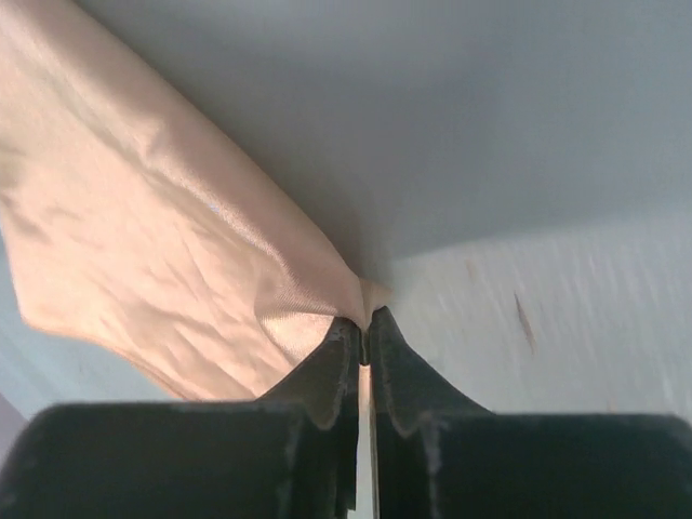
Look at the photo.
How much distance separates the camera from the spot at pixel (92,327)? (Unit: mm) Roughly 310 mm.
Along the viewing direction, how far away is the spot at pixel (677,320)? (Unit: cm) Close to 12.1 cm.
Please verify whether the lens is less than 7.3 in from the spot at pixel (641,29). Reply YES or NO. YES.
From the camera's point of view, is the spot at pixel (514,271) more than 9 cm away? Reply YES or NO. YES.
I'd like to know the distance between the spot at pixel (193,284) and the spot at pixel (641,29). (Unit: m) About 0.193 m, straight-line.
